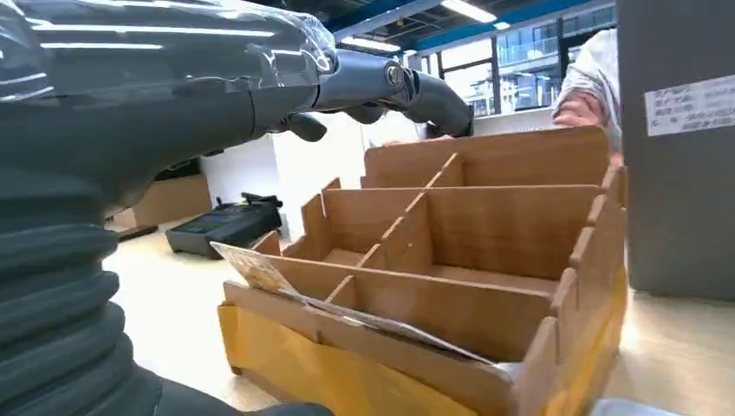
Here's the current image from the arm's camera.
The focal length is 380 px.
(1) The spot at (559, 325) or the spot at (286, 207): which one is nearer the camera?
Solution: the spot at (559, 325)
(2) What is the Euclidean distance between the spot at (327, 395) and the spot at (609, 201)? No need to be exact.
Solution: 16 cm
(3) I want to know how far the spot at (327, 395) is from the camera. No need to be exact.
Solution: 17 cm
